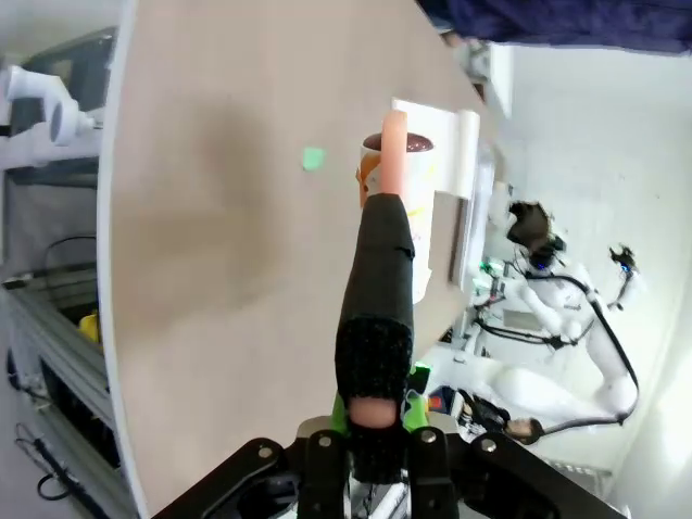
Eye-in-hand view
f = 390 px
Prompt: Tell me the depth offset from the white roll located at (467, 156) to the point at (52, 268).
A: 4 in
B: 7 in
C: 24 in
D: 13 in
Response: D

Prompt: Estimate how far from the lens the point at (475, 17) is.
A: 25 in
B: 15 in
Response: A

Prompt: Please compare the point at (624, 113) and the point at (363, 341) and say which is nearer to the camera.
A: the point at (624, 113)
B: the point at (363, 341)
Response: B

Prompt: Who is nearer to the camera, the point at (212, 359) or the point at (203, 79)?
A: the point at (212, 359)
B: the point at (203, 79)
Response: B

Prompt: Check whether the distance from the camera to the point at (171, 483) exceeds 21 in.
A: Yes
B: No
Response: B

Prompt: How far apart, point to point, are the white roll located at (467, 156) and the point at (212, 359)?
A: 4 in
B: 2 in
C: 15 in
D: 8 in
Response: C

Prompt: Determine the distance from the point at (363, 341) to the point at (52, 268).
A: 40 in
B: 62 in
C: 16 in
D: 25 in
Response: A

